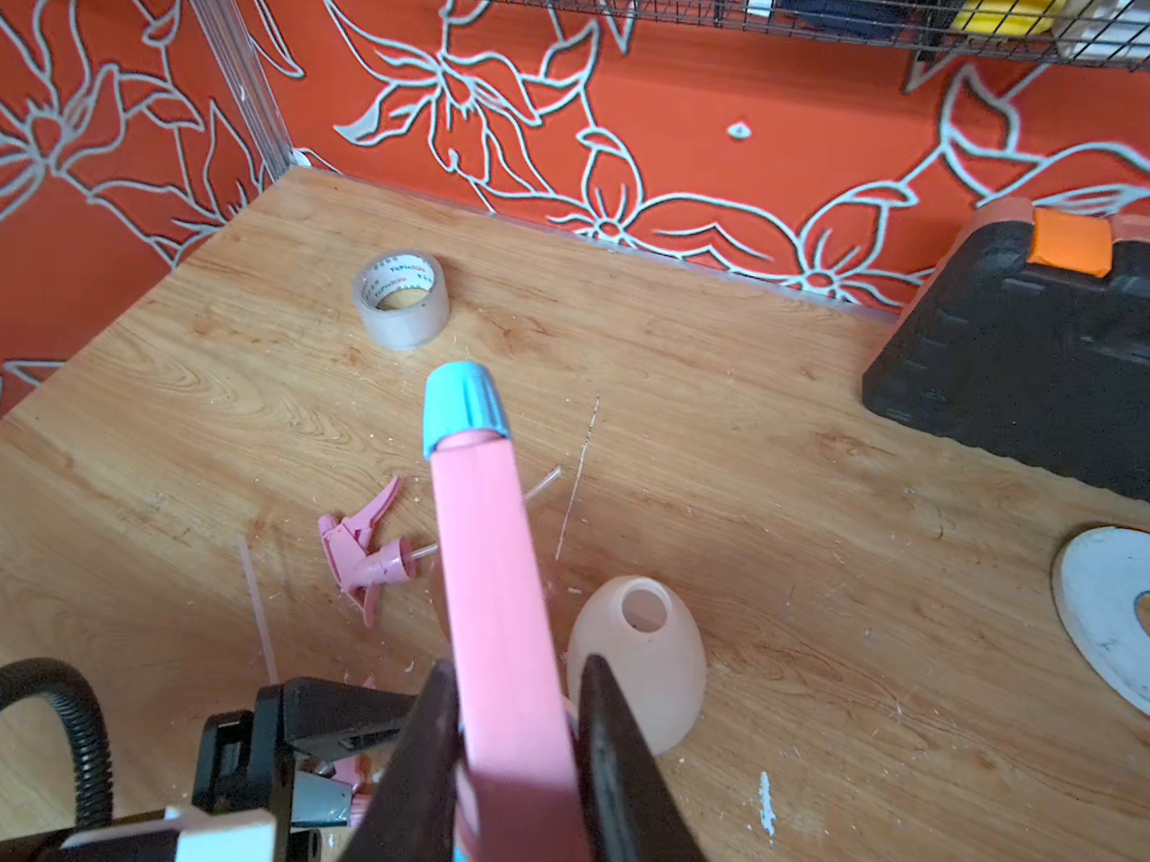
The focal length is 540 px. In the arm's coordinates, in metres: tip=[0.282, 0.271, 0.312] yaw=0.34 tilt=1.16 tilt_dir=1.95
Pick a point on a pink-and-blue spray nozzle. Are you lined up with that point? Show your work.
Pink-and-blue spray nozzle: at (487, 545)
Going straight down, the gripper lands at: (525, 687)
Offset right in the picture ≈ -0.005 m
Offset up in the picture ≈ 0.016 m
Picture right, in the arm's axes = (cos(yaw), sin(yaw)) = (cos(0.34), sin(0.34)) = (0.943, 0.333)
Picture up, in the arm's axes = (-sin(yaw), cos(yaw)) = (-0.333, 0.943)
Move = offset right × picture right + offset up × picture up = -0.005 × (0.943, 0.333) + 0.016 × (-0.333, 0.943) = (-0.010, 0.013) m
Target = tip + move = (0.282, 0.271) + (-0.010, 0.013) = (0.272, 0.284) m
Length of the move = √((-0.010)² + 0.013²) = 0.016 m
Lined up (within 0.02 m)? 0.016 < 0.02, so yes
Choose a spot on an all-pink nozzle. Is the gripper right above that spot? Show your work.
All-pink nozzle: at (358, 554)
Going straight down, the gripper lands at: (525, 687)
Offset right in the picture ≈ -0.150 m
Offset up in the picture ≈ 0.143 m
Picture right, in the arm's axes = (cos(yaw), sin(yaw)) = (cos(0.34), sin(0.34)) = (0.943, 0.333)
Picture up, in the arm's axes = (-sin(yaw), cos(yaw)) = (-0.333, 0.943)
Move = offset right × picture right + offset up × picture up = -0.150 × (0.943, 0.333) + 0.143 × (-0.333, 0.943) = (-0.189, 0.085) m
Target = tip + move = (0.282, 0.271) + (-0.189, 0.085) = (0.093, 0.356) m
Length of the move = √((-0.189)² + 0.085²) = 0.207 m
Lined up (within 0.02 m)? 0.207 ≥ 0.02, so no
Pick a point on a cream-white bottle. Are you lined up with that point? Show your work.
Cream-white bottle: at (640, 653)
Going straight down, the gripper lands at: (525, 687)
Offset right in the picture ≈ 0.041 m
Offset up in the picture ≈ 0.047 m
Picture right, in the arm's axes = (cos(yaw), sin(yaw)) = (cos(0.34), sin(0.34)) = (0.943, 0.333)
Picture up, in the arm's axes = (-sin(yaw), cos(yaw)) = (-0.333, 0.943)
Move = offset right × picture right + offset up × picture up = 0.041 × (0.943, 0.333) + 0.047 × (-0.333, 0.943) = (0.023, 0.058) m
Target = tip + move = (0.282, 0.271) + (0.023, 0.058) = (0.305, 0.329) m
Length of the move = √(0.023² + 0.058²) = 0.062 m
Lined up (within 0.02 m)? 0.062 ≥ 0.02, so no
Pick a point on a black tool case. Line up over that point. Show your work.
Black tool case: at (1098, 381)
Going straight down, the gripper lands at: (525, 687)
Offset right in the picture ≈ 0.345 m
Offset up in the picture ≈ 0.197 m
Picture right, in the arm's axes = (cos(yaw), sin(yaw)) = (cos(0.34), sin(0.34)) = (0.943, 0.333)
Picture up, in the arm's axes = (-sin(yaw), cos(yaw)) = (-0.333, 0.943)
Move = offset right × picture right + offset up × picture up = 0.345 × (0.943, 0.333) + 0.197 × (-0.333, 0.943) = (0.260, 0.301) m
Target = tip + move = (0.282, 0.271) + (0.260, 0.301) = (0.542, 0.572) m
Length of the move = √(0.260² + 0.301²) = 0.398 m
Already lined up (within 0.02 m)? 0.398 ≥ 0.02, so no
